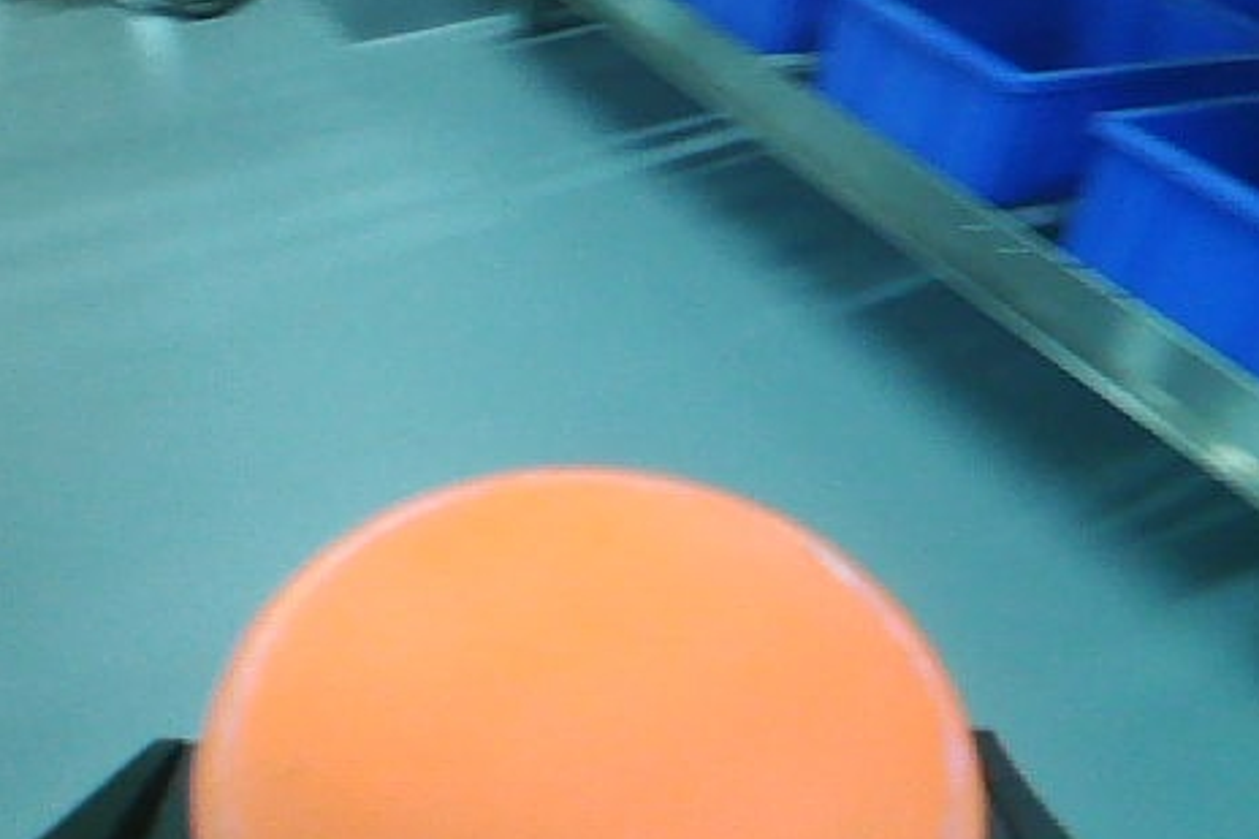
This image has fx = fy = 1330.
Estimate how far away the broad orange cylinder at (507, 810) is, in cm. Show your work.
Actual size ≈ 5.5 cm
Endpoints: (191, 810), (986, 810)
Size in pixels = 986 - 191 = 795 px
Depth = focal length · actual size / size in pixels = 1330 · 5.5 / 795 = 9.2 cm
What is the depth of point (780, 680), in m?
0.099
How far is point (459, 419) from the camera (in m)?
1.789
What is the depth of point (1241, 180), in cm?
149.6
